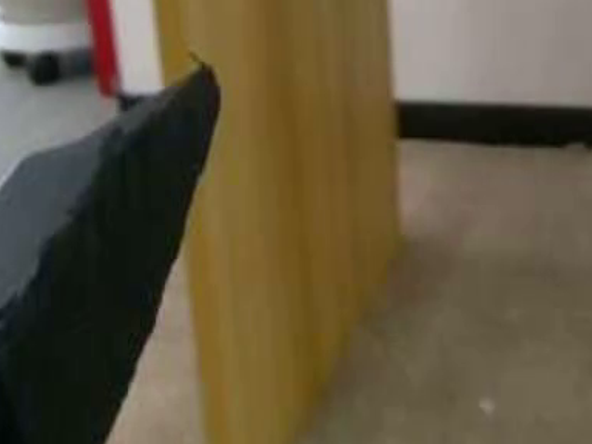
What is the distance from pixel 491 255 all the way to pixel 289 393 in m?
0.287

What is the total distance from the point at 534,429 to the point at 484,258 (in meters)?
0.239

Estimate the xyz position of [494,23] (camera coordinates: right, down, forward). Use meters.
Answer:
(0.293, -0.219, 1.078)

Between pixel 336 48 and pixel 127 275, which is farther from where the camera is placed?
pixel 336 48

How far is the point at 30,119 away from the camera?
57.18 inches

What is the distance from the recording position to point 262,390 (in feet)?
2.157

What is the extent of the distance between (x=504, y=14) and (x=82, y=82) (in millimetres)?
880

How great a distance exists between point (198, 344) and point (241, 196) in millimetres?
87

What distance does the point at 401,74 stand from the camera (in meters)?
1.173

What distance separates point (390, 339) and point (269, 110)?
0.793 ft

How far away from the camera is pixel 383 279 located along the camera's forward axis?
0.867 m

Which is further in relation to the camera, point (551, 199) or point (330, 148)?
point (551, 199)

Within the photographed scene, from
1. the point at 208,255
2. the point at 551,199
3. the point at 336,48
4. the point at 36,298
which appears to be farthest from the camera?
the point at 551,199

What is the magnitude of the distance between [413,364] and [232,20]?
31.5 centimetres

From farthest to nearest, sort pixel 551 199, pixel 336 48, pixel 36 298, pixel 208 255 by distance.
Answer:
pixel 551 199 > pixel 336 48 > pixel 208 255 > pixel 36 298

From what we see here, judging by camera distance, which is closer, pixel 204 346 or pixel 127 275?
pixel 127 275

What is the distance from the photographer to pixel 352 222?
0.803 meters

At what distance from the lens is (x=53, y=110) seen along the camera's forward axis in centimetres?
147.2

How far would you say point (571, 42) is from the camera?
1033 mm

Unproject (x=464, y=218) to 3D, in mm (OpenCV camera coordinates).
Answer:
(211, -2, 931)

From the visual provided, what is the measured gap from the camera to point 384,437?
2.198 feet

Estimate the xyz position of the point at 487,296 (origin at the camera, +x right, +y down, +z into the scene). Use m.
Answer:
(0.205, 0.062, 0.794)

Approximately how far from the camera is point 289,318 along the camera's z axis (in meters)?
0.692
